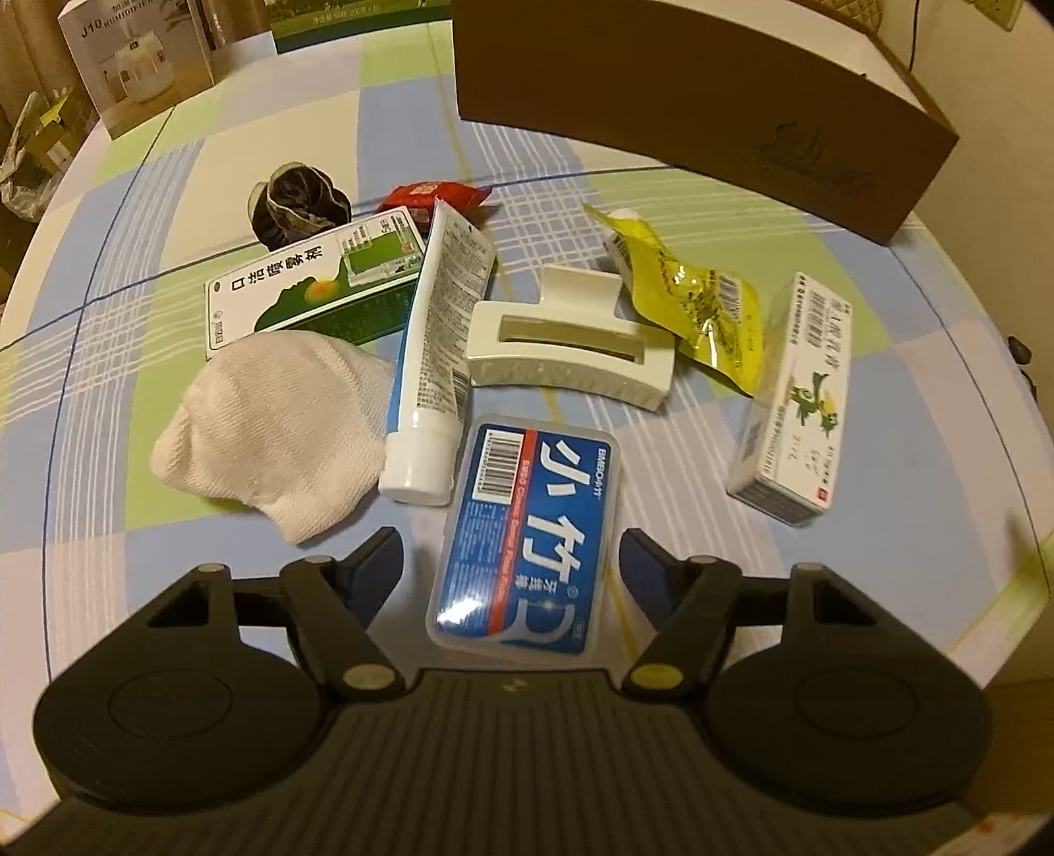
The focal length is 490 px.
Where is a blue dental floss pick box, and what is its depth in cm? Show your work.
Pixel: (518, 587)
Endpoints: (447, 528), (605, 551)
Size in pixels = √((605 - 447)² + (551 - 528)²) = 160 px
Physical size ≈ 5.3 cm
Depth = focal length · physical size / size in pixels = 490 · 5.3 / 160 = 16.2 cm
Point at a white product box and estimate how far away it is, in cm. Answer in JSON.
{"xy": [784, 467], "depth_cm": 17.4}
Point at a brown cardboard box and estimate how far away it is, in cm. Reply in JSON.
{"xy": [697, 90], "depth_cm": 24.0}
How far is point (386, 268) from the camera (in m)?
0.212
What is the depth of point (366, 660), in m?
0.064
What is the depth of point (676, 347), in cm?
21.9
